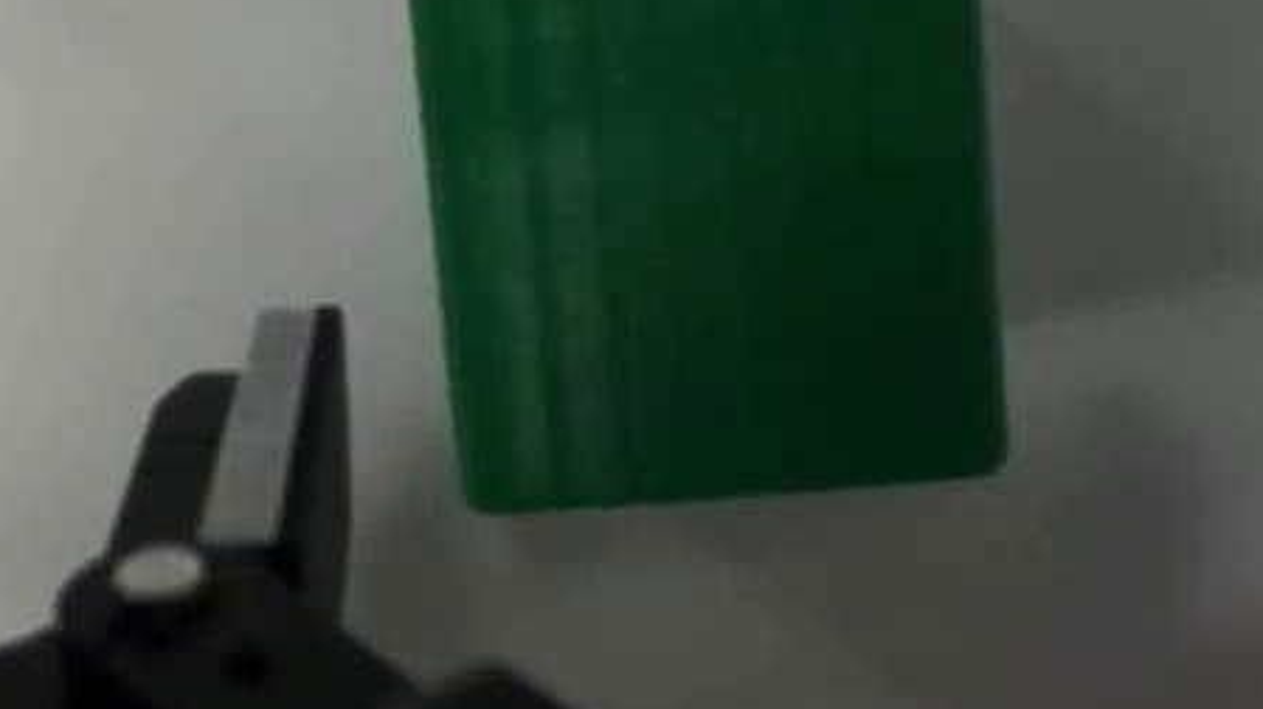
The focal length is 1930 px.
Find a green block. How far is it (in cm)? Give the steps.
Position in the image: (704, 82)
Edges: (434, 231), (989, 188)
Apparent span = √((989 − 434)² + (231 − 188)²) = 557 px
Physical span ≈ 4.8 cm
Depth = focal length × physical span ÷ apparent span = 1930 × 4.8 ÷ 557 = 16.6 cm
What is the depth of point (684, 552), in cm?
22.4
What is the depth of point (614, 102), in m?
0.166
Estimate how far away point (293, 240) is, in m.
0.221
